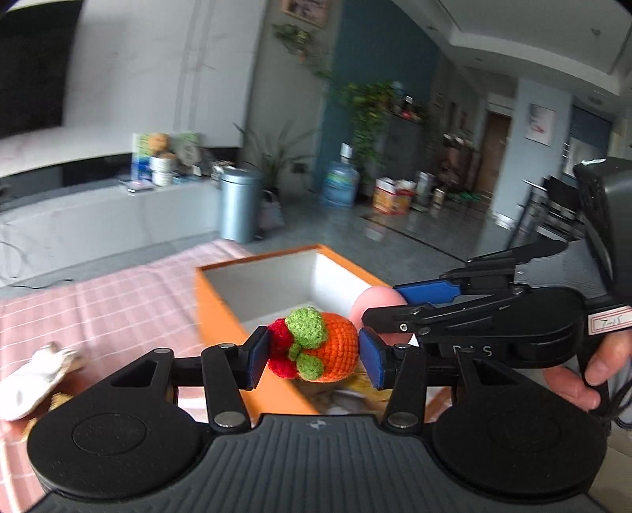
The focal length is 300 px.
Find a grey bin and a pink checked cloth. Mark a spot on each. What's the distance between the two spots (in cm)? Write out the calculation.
Grey bin: pixel (242, 186), depth ~ 145.8 cm
Pink checked cloth: pixel (119, 316), depth ~ 37.8 cm
Difference in the image plane ~ 48.9 cm
Depth difference = 145.8 - 37.8 = 108.0 cm
Distance = sqrt(difference in the image plane**2 + depth difference**2) = sqrt(48.9**2 + 108.0**2) = 118.6 cm
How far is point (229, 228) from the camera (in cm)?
157.6
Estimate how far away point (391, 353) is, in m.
0.104
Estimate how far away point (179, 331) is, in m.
0.382
